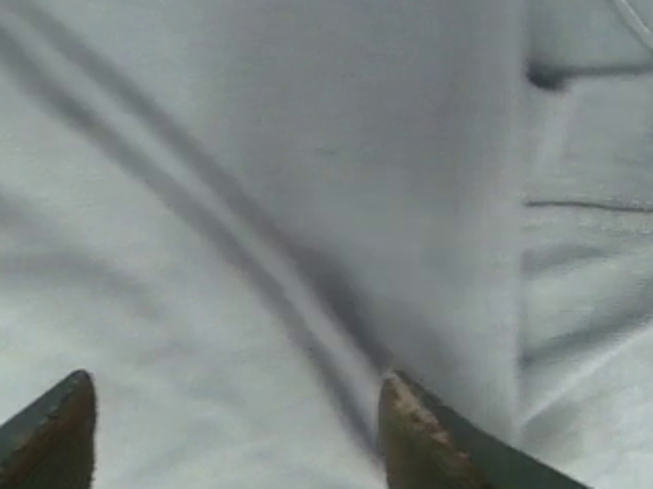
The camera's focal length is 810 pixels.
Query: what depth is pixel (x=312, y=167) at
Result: Roughly 0.16 meters.
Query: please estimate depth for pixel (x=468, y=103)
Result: Roughly 0.16 meters.
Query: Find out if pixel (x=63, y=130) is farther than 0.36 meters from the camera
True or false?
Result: False.
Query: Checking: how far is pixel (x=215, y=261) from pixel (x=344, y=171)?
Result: Roughly 0.03 meters.
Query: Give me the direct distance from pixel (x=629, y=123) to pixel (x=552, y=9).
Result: Roughly 0.03 meters.
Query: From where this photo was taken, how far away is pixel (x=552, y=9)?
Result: Roughly 0.15 meters.
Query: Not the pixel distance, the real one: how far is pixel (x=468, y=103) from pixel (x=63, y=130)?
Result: Roughly 0.08 meters.
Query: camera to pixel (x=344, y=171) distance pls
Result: Roughly 0.16 meters.
